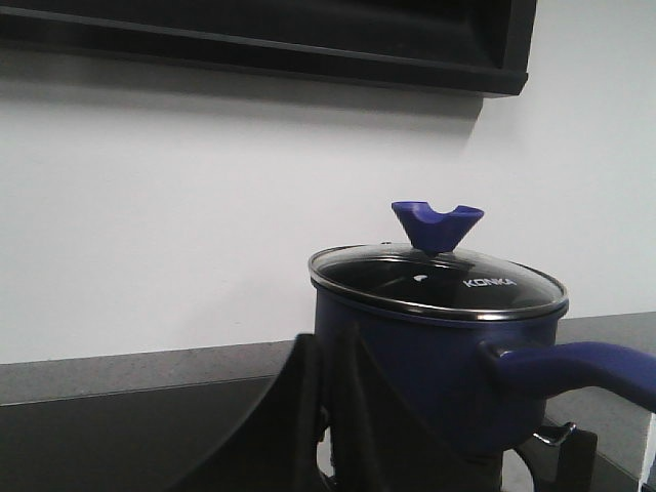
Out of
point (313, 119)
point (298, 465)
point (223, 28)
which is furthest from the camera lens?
point (313, 119)

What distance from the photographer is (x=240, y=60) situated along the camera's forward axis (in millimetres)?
471

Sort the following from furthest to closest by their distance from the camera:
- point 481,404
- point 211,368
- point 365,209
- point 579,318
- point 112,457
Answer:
1. point 579,318
2. point 365,209
3. point 211,368
4. point 112,457
5. point 481,404

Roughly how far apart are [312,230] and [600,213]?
442 millimetres

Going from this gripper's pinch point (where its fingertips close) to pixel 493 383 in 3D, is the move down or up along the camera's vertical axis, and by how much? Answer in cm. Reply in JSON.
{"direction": "down", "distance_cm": 5.0}

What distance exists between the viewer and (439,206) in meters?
0.643

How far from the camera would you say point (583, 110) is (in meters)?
0.700

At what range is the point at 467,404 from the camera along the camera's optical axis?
10.75 inches

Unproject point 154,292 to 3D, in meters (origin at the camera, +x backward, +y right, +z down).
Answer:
(-0.538, -0.185, 0.071)

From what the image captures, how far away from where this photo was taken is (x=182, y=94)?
0.518 meters

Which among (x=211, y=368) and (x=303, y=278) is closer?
(x=211, y=368)

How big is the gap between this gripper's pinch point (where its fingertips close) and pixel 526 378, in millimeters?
162

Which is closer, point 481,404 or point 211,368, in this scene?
point 481,404

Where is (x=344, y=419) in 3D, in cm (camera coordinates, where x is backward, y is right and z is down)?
(-8.9, 0.3, 3.4)

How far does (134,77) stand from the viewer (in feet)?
1.641

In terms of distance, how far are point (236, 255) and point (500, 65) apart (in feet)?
1.191

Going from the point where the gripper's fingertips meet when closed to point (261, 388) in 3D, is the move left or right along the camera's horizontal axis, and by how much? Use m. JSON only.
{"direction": "left", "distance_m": 0.062}

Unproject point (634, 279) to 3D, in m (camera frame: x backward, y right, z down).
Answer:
(-0.786, 0.472, 0.083)

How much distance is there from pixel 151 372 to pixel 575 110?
2.051 ft

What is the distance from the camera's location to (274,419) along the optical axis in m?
0.077

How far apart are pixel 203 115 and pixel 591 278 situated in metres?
0.599

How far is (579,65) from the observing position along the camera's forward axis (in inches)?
26.98

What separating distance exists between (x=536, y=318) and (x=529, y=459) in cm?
14.7

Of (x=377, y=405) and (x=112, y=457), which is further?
(x=112, y=457)

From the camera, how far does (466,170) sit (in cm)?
65.0

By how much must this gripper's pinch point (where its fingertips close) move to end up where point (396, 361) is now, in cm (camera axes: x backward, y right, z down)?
(-16.2, 3.8, 4.1)

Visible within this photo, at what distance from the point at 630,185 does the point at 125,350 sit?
72.2 cm
